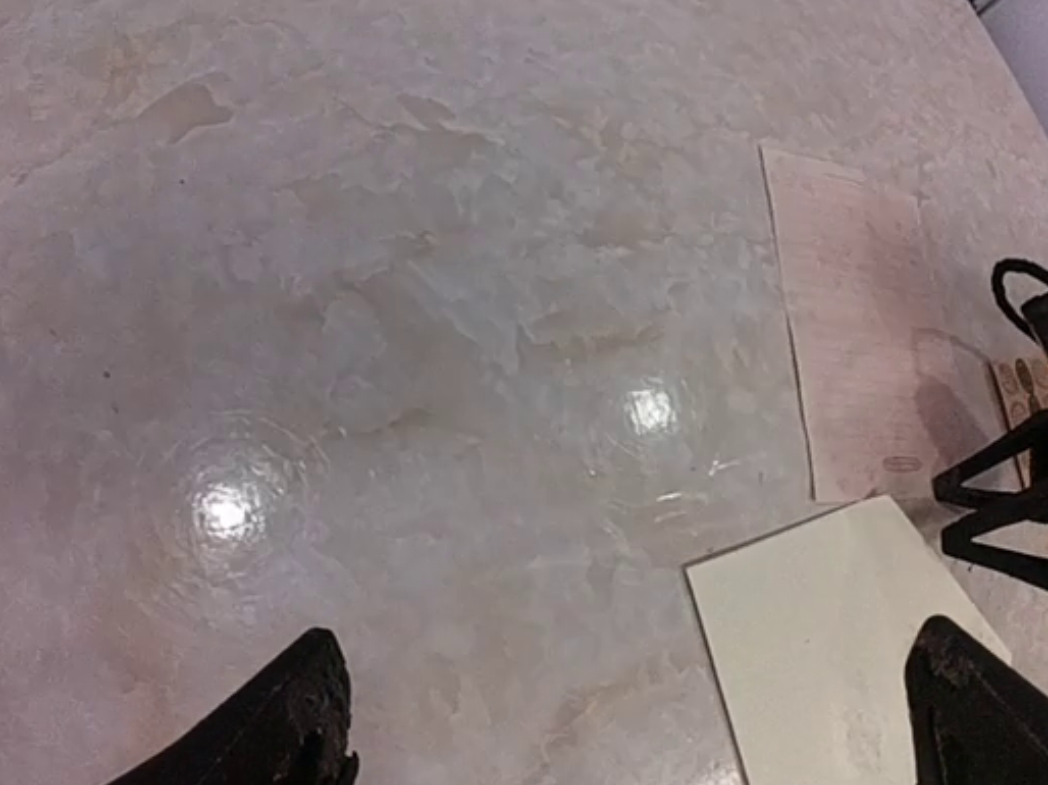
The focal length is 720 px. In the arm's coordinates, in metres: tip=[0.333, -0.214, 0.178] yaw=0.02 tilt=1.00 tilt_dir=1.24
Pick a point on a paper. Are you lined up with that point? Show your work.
Paper: pixel (857, 280)
Going straight down, the gripper lands at: (404, 645)
Error right in the picture ≈ 0.246 m
Error up in the picture ≈ 0.198 m
Picture right, in the arm's axes = (cos(yaw), sin(yaw)) = (cos(0.02), sin(0.02)) = (1.000, 0.020)
Picture up, in the arm's axes = (-sin(yaw), cos(yaw)) = (-0.020, 1.000)
Move = error right * picture right + error up * picture up = 0.246 * (1.000, 0.020) + 0.198 * (-0.020, 1.000) = (0.242, 0.203) m
New position = tip + move = (0.333, -0.214) + (0.242, 0.203) = (0.575, -0.011) m
Length of the move = sqrt(0.242^2 + 0.203^2) = 0.316 m
Lined up (within 0.02 m)? 0.316 >= 0.02, so no
